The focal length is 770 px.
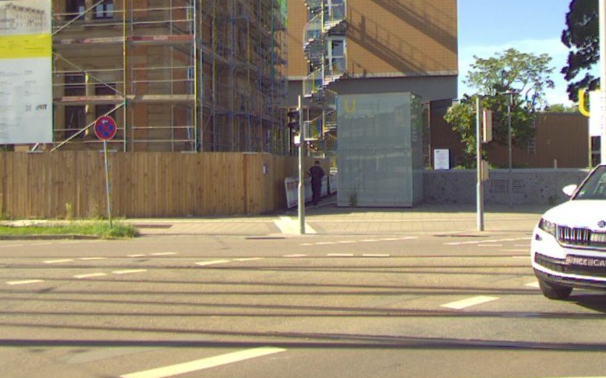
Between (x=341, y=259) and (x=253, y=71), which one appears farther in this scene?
(x=253, y=71)

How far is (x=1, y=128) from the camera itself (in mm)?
24518

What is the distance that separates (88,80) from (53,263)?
1645cm

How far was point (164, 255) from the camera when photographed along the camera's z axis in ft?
44.7

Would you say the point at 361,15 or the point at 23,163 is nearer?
the point at 23,163

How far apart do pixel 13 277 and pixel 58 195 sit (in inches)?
515

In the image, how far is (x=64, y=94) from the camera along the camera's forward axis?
26836 millimetres

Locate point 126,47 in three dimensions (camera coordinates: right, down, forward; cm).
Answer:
(-645, -497, 2764)

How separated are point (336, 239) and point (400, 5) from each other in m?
39.1

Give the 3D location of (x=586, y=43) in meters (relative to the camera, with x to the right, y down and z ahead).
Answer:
(28.19, -14.10, 79.75)

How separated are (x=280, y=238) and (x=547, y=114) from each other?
4365 cm

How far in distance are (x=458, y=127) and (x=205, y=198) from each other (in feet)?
118

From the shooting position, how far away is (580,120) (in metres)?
57.2

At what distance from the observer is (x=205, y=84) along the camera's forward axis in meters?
30.6

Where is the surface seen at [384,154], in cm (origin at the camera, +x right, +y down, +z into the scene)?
(297, -125, 2918)

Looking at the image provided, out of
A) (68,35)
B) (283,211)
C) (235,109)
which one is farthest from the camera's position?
(235,109)

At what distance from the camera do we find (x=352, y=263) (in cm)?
1242

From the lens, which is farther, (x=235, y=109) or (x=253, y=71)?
(x=253, y=71)

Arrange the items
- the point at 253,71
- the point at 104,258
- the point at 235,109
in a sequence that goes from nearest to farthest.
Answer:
1. the point at 104,258
2. the point at 235,109
3. the point at 253,71

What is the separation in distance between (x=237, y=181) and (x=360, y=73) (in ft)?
101

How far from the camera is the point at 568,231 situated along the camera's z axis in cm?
854

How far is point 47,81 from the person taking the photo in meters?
24.4

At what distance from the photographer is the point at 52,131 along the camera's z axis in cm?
2442
